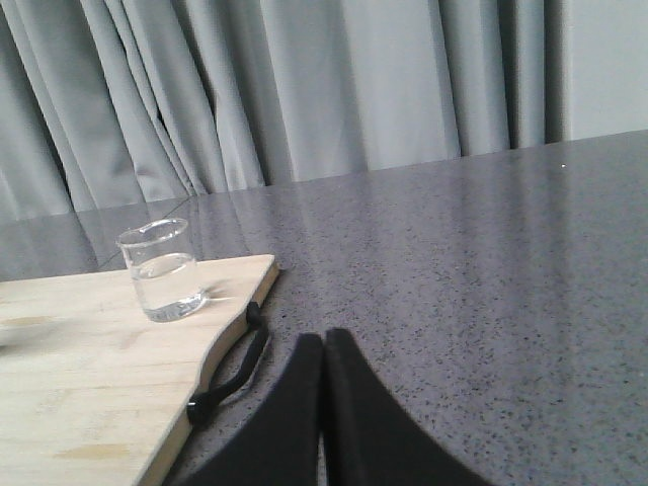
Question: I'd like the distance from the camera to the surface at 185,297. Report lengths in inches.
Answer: 13.6 in.

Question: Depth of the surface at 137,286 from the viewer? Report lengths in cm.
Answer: 34.1 cm.

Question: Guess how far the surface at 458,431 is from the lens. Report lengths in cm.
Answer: 22.8 cm.

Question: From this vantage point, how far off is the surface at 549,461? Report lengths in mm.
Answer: 205 mm.

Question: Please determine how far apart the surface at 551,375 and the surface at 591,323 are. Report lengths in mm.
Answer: 56 mm.

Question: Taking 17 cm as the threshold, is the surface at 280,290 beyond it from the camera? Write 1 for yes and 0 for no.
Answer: 1

